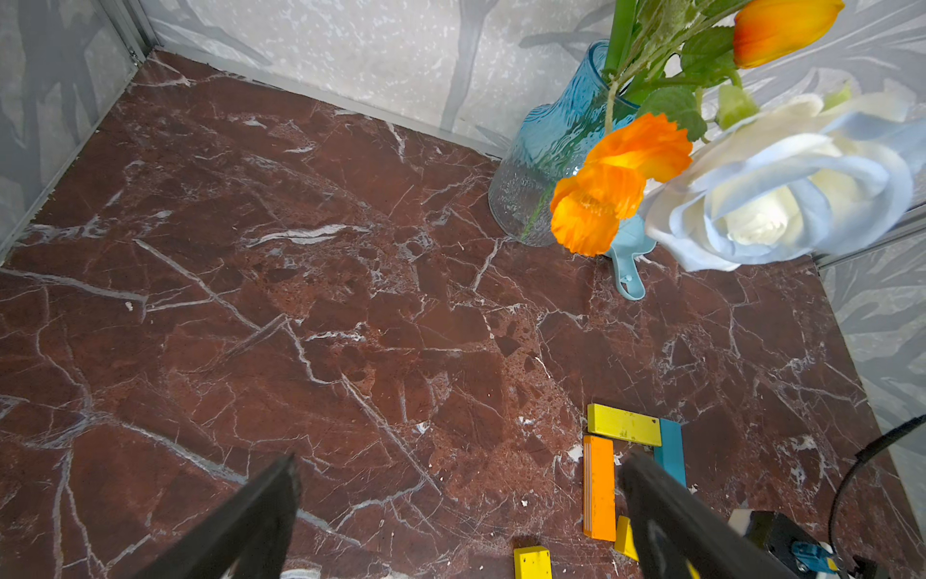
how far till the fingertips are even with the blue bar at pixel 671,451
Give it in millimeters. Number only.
191
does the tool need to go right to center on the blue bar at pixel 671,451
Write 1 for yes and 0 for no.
1
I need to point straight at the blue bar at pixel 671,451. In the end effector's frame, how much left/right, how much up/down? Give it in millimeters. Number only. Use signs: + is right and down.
[243, 238]
